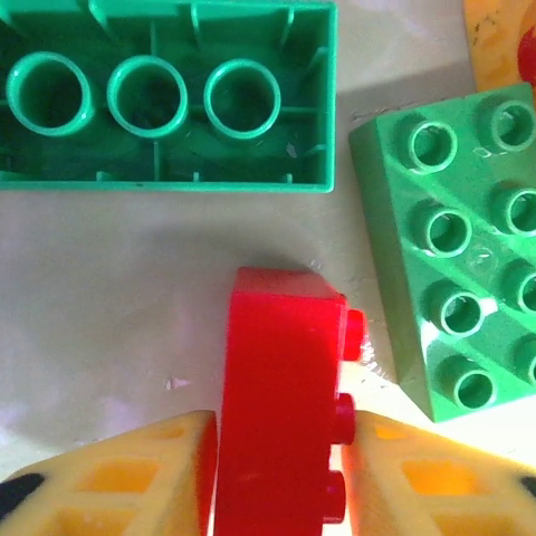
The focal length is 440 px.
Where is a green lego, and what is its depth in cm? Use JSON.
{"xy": [450, 179], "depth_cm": 8.4}
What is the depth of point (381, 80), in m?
0.099
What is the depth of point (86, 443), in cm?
10.3
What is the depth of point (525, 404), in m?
0.113
